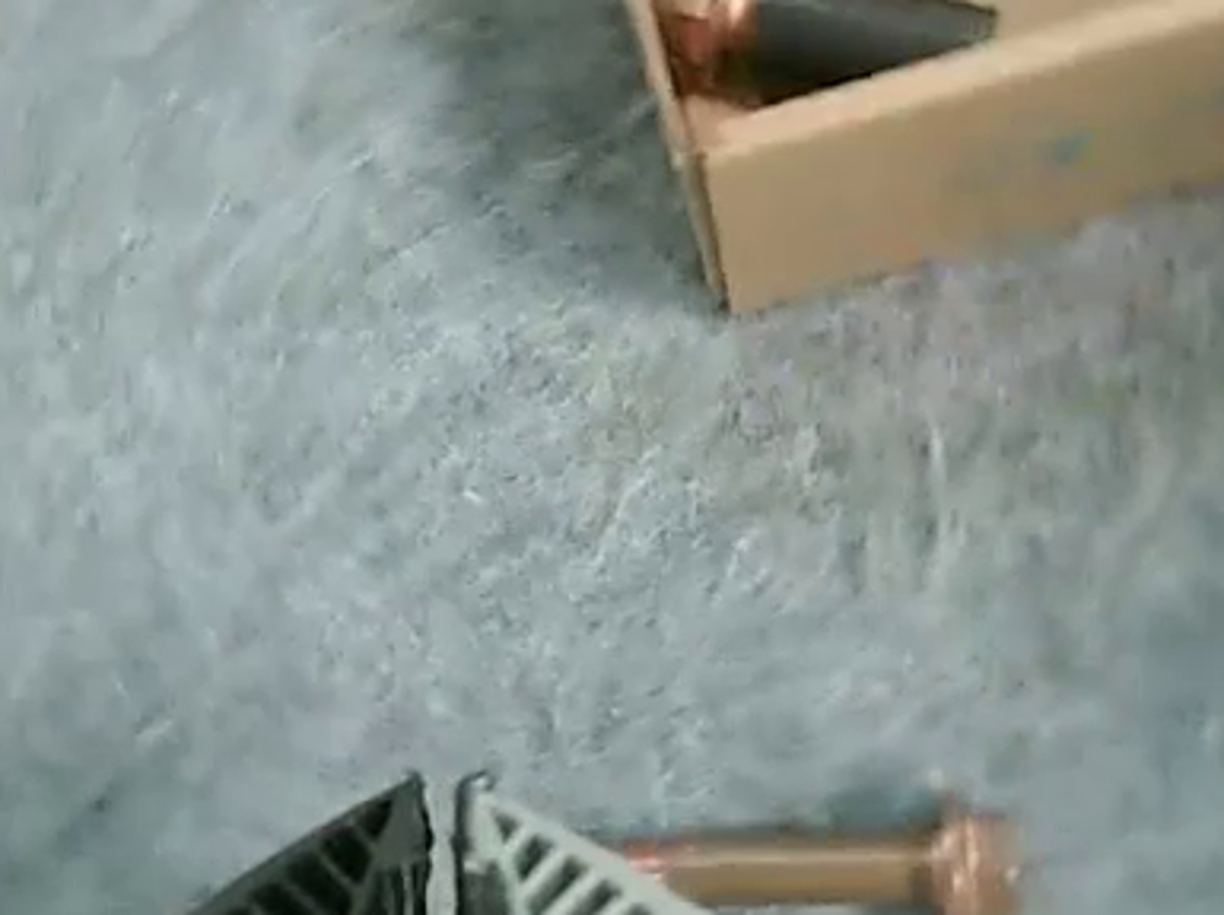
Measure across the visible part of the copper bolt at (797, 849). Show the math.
Physical span ~ 5.0 cm
Endpoints: (657, 835), (1018, 872)
Span in pixels = sqrt((1018 - 657)**2 + (872 - 835)**2) = 363 px
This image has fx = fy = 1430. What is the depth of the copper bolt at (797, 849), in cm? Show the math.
Distance from the camera = focal length * physical span / span in pixels = 1430 * 5.0 / 363 = 19.7 cm
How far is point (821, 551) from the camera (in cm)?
21.3
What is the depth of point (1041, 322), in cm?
21.0
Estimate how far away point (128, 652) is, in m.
0.24
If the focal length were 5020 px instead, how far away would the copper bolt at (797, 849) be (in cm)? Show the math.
Distance from the camera = focal length * physical span / span in pixels = 5020 * 5.0 / 363 = 69.1 cm
